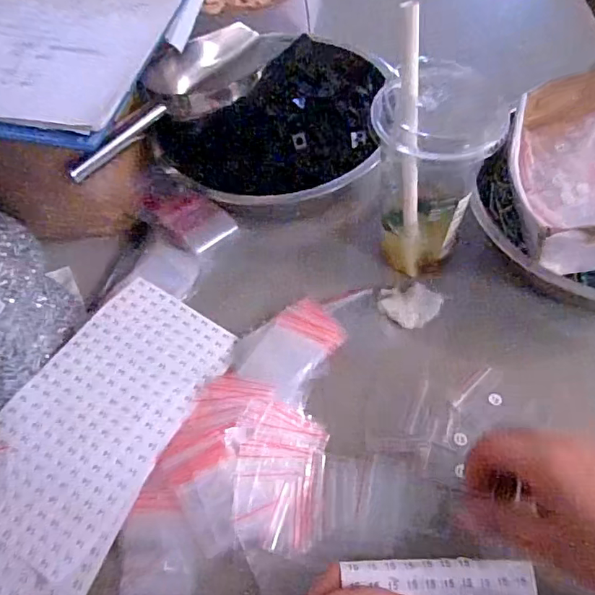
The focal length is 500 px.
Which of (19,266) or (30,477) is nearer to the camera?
(30,477)

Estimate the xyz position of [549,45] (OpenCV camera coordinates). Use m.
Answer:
(0.337, -0.330, 0.704)

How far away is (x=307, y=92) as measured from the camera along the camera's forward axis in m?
0.504

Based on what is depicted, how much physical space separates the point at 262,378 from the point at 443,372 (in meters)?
0.152

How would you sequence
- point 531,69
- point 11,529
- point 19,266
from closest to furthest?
1. point 11,529
2. point 19,266
3. point 531,69

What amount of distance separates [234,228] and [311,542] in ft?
0.997

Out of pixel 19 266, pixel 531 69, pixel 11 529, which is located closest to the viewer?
pixel 11 529

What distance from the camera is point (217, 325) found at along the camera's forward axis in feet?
1.480

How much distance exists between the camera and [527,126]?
0.465 m

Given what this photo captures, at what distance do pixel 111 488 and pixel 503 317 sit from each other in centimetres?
34.9

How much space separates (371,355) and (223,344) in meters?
0.130

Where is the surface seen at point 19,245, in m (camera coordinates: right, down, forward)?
(-0.250, -0.042, 0.453)

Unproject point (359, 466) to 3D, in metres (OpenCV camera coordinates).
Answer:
(0.048, 0.135, 0.378)

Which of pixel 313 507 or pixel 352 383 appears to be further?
pixel 352 383

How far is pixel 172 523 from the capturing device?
0.350m

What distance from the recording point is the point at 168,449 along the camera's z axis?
14.67 inches

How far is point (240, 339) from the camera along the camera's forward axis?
44.3 centimetres

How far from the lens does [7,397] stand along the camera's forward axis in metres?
0.392

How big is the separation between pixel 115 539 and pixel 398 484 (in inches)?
8.36

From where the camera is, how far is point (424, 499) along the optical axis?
1.185 ft

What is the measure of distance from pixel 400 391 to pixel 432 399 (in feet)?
0.088

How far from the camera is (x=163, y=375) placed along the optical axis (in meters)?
0.410

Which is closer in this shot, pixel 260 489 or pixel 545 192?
pixel 260 489
